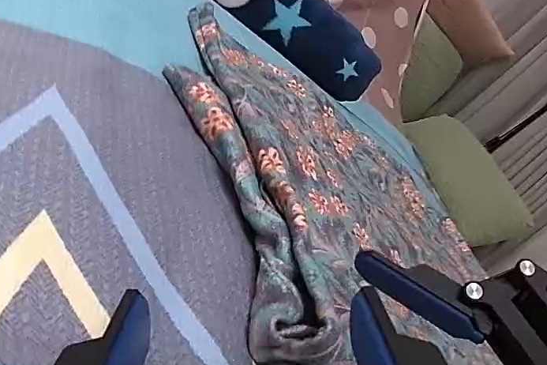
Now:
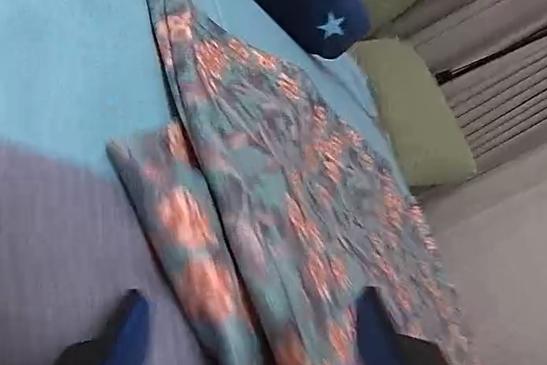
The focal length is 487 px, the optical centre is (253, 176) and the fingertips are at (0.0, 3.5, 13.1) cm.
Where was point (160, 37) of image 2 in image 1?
[197, 37]
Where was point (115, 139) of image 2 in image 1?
[167, 65]
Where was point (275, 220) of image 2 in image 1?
[281, 146]
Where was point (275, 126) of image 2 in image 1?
[283, 101]
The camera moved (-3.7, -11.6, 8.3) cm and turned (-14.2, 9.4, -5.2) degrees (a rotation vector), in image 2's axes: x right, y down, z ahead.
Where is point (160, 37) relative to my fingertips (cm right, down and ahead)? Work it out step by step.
Match in image 1: (197, 37)
Lens distortion: small
Without the rotation = (197, 37) rotated by (14.2, -9.4, 5.2) degrees = (123, -124)
Parallax in y = -124 - 37 = -161 px
Pixels from centre = -124 - 176 = -300 px
Depth = (focal length * move down - pixels from centre * move ahead) / parallax = (487 * (-11.6) - (-300) * 8.3) / (-161) = (-5649.2 - (-2490)) / (-161) = -3159.2 / (-161) = 19.6 cm
Right of the camera ≈ -3.9 cm
Down from the camera ≈ -5.8 cm
From the fingertips = (right, down, depth) - fingertips = (-3.9, -5.8, 19.6) - (0.0, 3.5, 13.1) = (-3.9, -9.3, 6.5) cm
Between the fingers? no
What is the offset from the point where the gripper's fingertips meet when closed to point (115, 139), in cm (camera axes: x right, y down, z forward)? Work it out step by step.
Match in image 1: (167, 65)
Lens distortion: small
Without the rotation = (167, 65) rotated by (14.2, -9.4, 5.2) degrees = (86, -94)
Parallax in y = -94 - 139 = -233 px
Pixels from centre = -94 - 176 = -270 px
Depth = (focal length * move down - pixels from centre * move ahead) / parallax = (487 * (-11.6) - (-270) * 8.3) / (-233) = (-5649.2 - (-2241)) / (-233) = -3408.2 / (-233) = 14.6 cm
Right of the camera ≈ -4.3 cm
Down from the camera ≈ -1.1 cm
From the fingertips = (right, down, depth) - fingertips = (-4.3, -1.1, 14.6) - (0.0, 3.5, 13.1) = (-4.3, -4.6, 1.5) cm
Between the fingers? no
